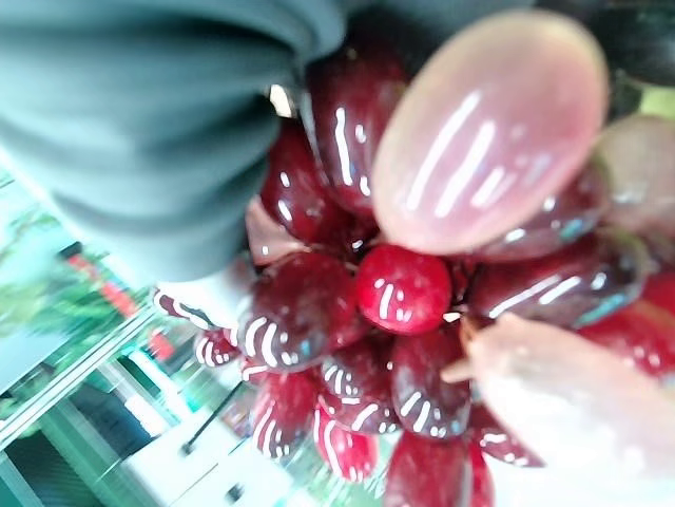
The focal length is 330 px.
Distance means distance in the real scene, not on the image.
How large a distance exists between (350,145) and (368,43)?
2.0 cm

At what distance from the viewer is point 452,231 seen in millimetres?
60

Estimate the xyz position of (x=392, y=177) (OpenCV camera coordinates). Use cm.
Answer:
(1.3, -1.7, 6.2)

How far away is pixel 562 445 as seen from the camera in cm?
5.5

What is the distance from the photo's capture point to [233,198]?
0.076 meters

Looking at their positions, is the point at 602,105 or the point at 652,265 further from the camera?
the point at 652,265

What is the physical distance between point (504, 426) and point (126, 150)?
10.7cm

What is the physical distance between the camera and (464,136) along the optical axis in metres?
0.052

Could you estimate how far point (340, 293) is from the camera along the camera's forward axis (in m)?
0.084

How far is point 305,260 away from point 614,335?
71 mm

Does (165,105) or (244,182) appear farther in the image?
(244,182)

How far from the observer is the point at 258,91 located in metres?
0.066

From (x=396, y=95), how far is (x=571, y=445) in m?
0.069

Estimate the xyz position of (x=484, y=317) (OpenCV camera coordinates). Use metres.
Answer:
(0.035, 0.010, 0.073)

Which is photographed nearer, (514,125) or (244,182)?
(514,125)

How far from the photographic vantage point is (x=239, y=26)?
0.054 meters

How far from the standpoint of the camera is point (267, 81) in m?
0.063

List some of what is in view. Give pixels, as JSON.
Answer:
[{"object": "red grapes", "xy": [400, 306]}]
